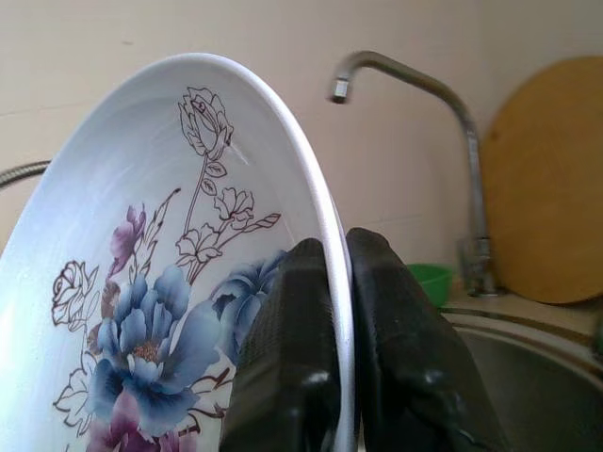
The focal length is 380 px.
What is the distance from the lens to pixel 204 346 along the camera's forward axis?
5.25 inches

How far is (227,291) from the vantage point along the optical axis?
0.441ft

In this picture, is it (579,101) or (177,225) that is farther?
(579,101)

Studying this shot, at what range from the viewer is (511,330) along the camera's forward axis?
0.423m

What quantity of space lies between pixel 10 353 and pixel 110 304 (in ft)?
0.183

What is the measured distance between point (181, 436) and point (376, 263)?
10.2 cm

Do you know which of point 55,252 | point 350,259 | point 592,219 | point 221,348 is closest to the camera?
point 350,259

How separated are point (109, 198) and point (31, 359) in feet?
0.280

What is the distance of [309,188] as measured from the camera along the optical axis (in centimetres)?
8.4

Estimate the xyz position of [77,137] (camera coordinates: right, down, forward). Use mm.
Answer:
(-107, -40, 181)

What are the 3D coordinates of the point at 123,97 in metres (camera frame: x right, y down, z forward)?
(-0.077, -0.054, 0.165)

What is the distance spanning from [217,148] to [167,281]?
0.058m

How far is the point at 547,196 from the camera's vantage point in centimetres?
47.8

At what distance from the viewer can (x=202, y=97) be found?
0.478 feet

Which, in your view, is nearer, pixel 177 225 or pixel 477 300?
pixel 177 225

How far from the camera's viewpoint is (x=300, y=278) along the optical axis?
0.234 ft

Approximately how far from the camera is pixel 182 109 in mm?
156

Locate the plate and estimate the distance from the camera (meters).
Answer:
(161,310), 0.154 meters
